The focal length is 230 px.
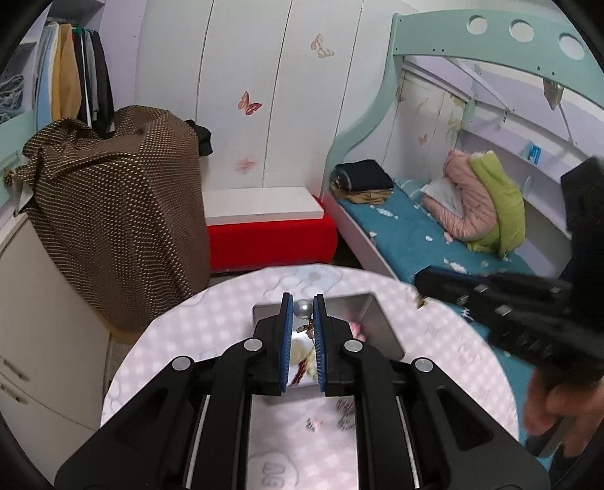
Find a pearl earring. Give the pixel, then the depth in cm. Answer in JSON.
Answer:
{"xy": [302, 308], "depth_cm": 12.6}

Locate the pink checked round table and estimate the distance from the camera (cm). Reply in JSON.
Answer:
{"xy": [181, 339], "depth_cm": 24.4}

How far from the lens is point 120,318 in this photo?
0.619 m

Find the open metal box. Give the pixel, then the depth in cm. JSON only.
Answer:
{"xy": [379, 324], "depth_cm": 24.7}

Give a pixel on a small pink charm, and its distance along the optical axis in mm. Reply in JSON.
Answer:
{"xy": [313, 424], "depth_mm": 188}

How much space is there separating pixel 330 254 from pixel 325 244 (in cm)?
9.6

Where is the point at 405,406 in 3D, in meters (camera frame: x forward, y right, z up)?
(0.060, 0.036, -0.057)

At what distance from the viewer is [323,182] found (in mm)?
1428

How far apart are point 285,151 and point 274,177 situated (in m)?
0.172

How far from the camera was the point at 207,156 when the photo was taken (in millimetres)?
1122

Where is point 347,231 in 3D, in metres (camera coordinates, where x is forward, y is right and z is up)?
(1.198, 0.232, 0.056)

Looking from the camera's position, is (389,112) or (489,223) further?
(389,112)

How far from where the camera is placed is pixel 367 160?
130.3 cm

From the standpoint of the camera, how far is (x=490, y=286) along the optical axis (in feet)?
0.361

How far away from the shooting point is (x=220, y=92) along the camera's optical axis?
932mm

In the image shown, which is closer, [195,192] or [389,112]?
[195,192]

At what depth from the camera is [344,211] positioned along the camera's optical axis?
1211 millimetres

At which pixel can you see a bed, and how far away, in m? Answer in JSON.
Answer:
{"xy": [408, 234], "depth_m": 1.071}

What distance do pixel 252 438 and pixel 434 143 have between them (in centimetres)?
192.5

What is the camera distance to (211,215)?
1.028 m

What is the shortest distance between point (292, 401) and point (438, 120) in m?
1.871

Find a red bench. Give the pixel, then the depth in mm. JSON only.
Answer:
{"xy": [272, 241], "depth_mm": 1155}
